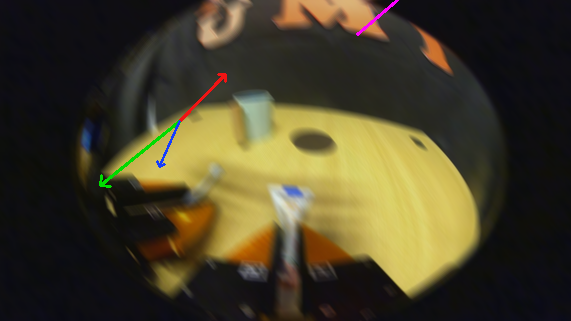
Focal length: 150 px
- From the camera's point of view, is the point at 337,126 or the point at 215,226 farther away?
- the point at 337,126
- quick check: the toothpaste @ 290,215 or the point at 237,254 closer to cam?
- the point at 237,254
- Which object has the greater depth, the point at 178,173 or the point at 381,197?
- the point at 178,173
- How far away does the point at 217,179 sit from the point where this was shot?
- 222 mm
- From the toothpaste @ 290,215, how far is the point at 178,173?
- 238 mm
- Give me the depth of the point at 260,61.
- 419 mm
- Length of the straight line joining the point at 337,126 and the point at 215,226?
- 400 mm
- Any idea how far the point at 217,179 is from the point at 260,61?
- 498 mm
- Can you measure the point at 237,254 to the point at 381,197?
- 212 mm
